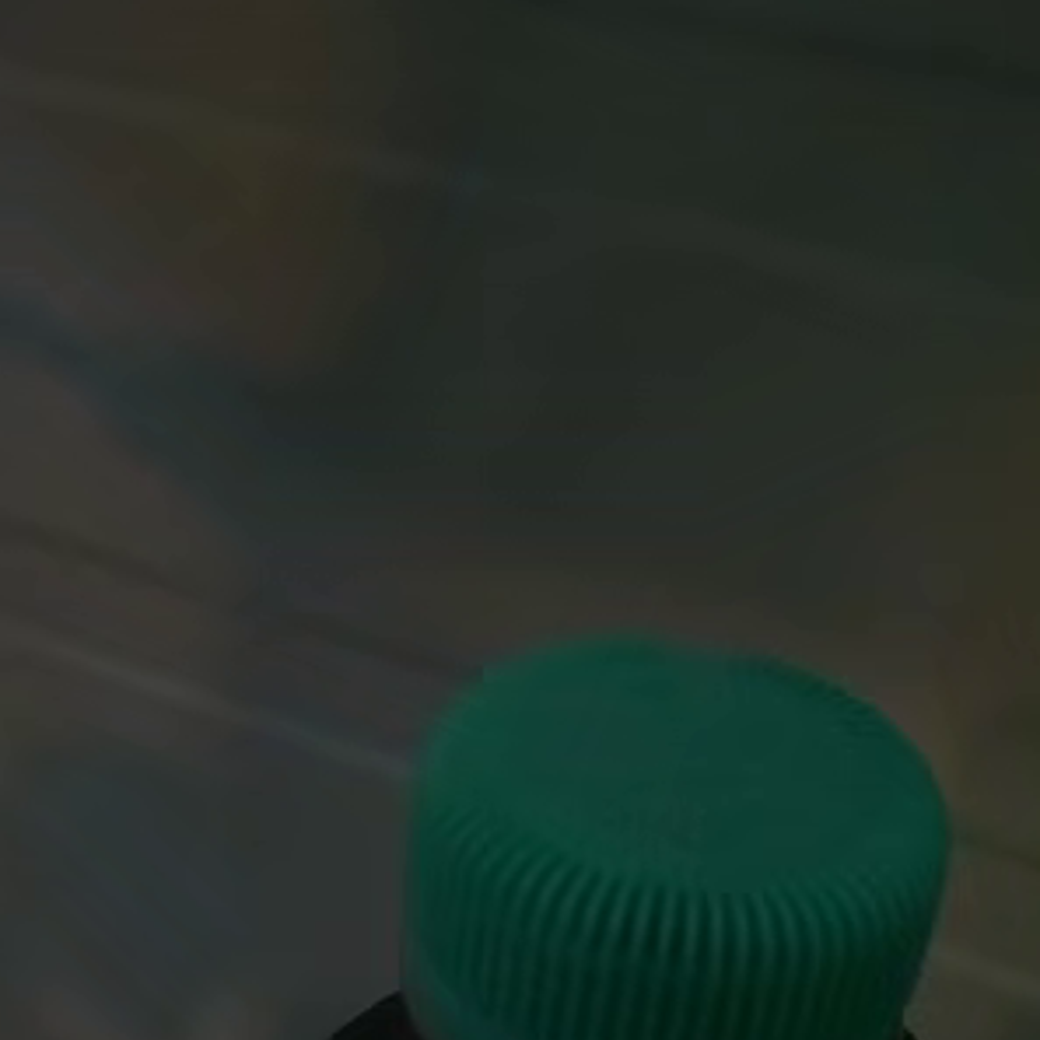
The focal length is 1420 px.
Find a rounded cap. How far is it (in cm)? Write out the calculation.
Pixel: (681, 849)
Opposite edges: (412, 862), (924, 944)
Apparent size = √((924 - 412)² + (944 - 862)²) = 519 px
Real size ≈ 2.6 cm
Depth = focal length · real size / apparent size = 1420 · 2.6 / 519 = 7.1 cm
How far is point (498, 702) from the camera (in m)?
0.075
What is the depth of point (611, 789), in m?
0.072
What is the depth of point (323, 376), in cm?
17.9
